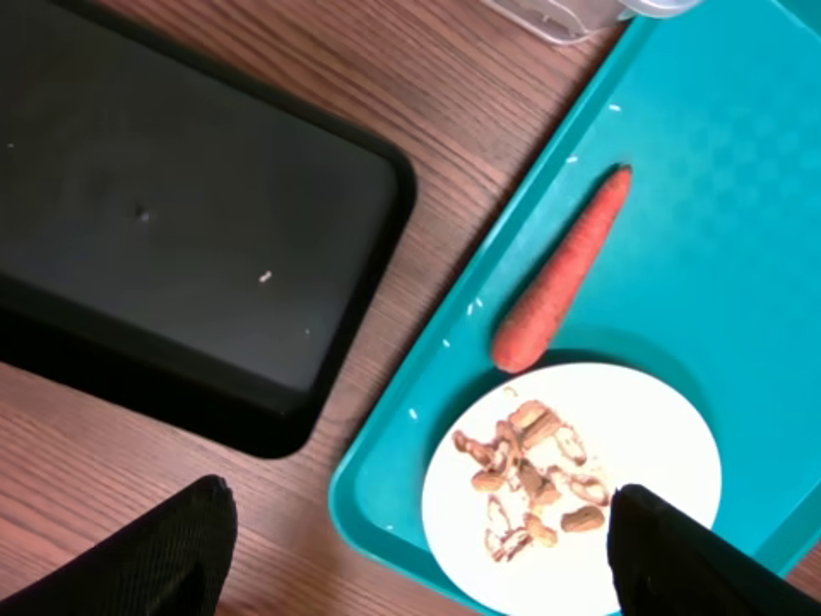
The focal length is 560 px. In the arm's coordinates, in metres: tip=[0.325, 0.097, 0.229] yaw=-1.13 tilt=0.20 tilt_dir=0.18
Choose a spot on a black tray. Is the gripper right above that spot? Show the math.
Black tray: at (142, 219)
Spot straight below the gripper: (401, 263)
Gap right in the image ≈ -0.144 m
Gap up in the image ≈ 0.025 m
Image right, in the arm's axes = (cos(yaw), sin(yaw)) = (cos(-1.13), sin(-1.13)) = (0.427, -0.904)
Image up, in the arm's axes = (-sin(yaw), cos(yaw)) = (0.904, 0.427)
Move = gap right * image right + gap up * image up = -0.144 * (0.427, -0.904) + 0.025 * (0.904, 0.427) = (-0.039, 0.141) m
New position = tip + move = (0.325, 0.097) + (-0.039, 0.141) = (0.286, 0.238) m
Distance to move = sqrt((-0.039)^2 + 0.141^2) = 0.146 m
Lined up (within 0.02 m)? 0.146 >= 0.02, so no
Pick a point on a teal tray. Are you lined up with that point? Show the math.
Teal tray: at (777, 288)
Spot straight below the gripper: (401, 263)
Gap right in the image ≈ 0.226 m
Gap up in the image ≈ -0.014 m
Image right, in the arm's axes = (cos(yaw), sin(yaw)) = (cos(-1.13), sin(-1.13)) = (0.427, -0.904)
Image up, in the arm's axes = (-sin(yaw), cos(yaw)) = (0.904, 0.427)
Move = gap right * image right + gap up * image up = 0.226 * (0.427, -0.904) + (-0.014) * (0.904, 0.427) = (0.084, -0.210) m
New position = tip + move = (0.325, 0.097) + (0.084, -0.210) = (0.409, -0.113) m
Distance to move = sqrt(0.084^2 + (-0.210)^2) = 0.226 m
Lined up (within 0.02 m)? 0.226 >= 0.02, so no
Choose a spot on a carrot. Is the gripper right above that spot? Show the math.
Carrot: at (531, 325)
Spot straight below the gripper: (401, 263)
Gap right in the image ≈ 0.071 m
Gap up in the image ≈ -0.030 m
Image right, in the arm's axes = (cos(yaw), sin(yaw)) = (cos(-1.13), sin(-1.13)) = (0.427, -0.904)
Image up, in the arm's axes = (-sin(yaw), cos(yaw)) = (0.904, 0.427)
Move = gap right * image right + gap up * image up = 0.071 * (0.427, -0.904) + (-0.030) * (0.904, 0.427) = (0.003, -0.077) m
New position = tip + move = (0.325, 0.097) + (0.003, -0.077) = (0.328, 0.020) m
Distance to move = sqrt(0.003^2 + (-0.077)^2) = 0.077 m
Lined up (within 0.02 m)? 0.077 >= 0.02, so no
